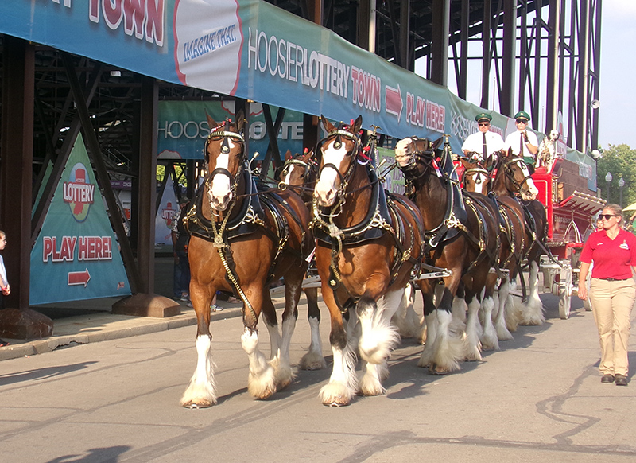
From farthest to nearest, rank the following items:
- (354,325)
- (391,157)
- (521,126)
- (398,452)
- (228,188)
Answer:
(391,157), (521,126), (354,325), (228,188), (398,452)

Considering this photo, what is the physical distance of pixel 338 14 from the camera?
3062 cm

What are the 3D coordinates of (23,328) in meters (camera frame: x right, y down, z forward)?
(-3.80, 1.26, 10.20)

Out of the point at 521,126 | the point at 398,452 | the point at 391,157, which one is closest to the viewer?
the point at 398,452

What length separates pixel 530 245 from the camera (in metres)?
12.7

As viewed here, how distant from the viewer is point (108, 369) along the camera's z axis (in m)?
8.95

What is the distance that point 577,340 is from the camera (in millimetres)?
11047

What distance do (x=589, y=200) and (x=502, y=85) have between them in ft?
49.1

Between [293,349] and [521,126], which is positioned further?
[521,126]

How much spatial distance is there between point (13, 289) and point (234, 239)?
15.8ft

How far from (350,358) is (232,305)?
8.71m

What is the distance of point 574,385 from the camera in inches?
306

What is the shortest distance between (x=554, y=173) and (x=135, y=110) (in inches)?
313

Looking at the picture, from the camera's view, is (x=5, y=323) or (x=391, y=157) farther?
(x=391, y=157)

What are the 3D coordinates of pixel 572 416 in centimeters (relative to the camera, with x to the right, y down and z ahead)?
(207, 150, 643)

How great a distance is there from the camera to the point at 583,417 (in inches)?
252

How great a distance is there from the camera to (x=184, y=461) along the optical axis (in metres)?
5.16

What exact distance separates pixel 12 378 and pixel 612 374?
20.4 ft

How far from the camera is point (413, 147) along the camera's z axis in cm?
858

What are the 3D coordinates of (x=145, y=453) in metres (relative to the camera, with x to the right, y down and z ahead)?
(-1.17, 1.50, 5.33)

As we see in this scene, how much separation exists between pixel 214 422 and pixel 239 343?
4632mm

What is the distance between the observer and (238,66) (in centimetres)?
1342

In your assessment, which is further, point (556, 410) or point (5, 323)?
point (5, 323)
